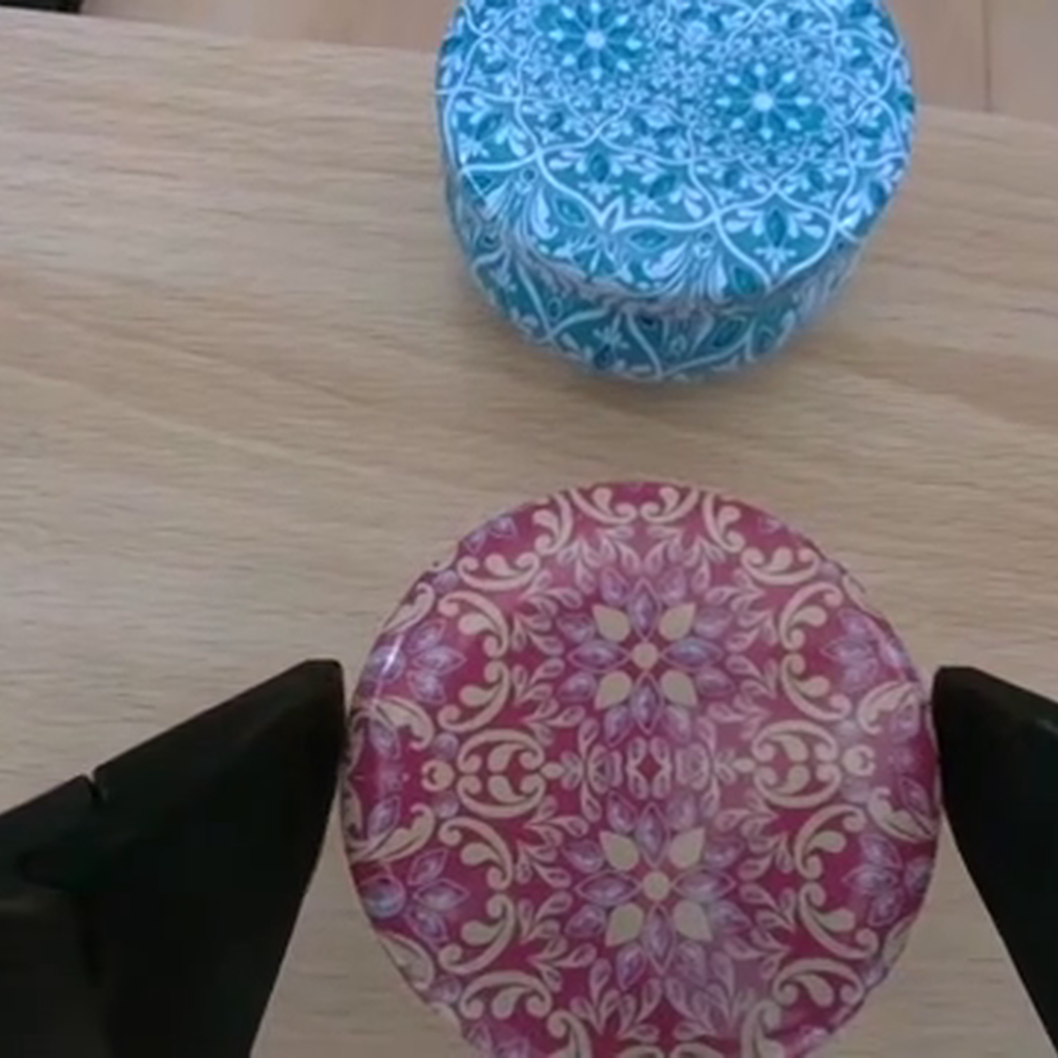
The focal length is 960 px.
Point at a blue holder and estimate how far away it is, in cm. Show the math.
Pixel: (674, 163)
Opposite edges: (445, 189), (897, 189)
Size in pixels = 897 - 445 = 452 px
Physical size ≈ 5.8 cm
Distance from the camera = focal length · physical size / size in pixels = 960 · 5.8 / 452 = 12.3 cm
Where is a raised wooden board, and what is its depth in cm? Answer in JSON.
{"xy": [36, 442], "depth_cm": 14.7}
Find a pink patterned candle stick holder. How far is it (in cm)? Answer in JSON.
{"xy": [642, 809], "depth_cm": 9.6}
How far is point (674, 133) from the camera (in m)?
0.12
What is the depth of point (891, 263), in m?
0.16
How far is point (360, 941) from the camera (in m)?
0.13
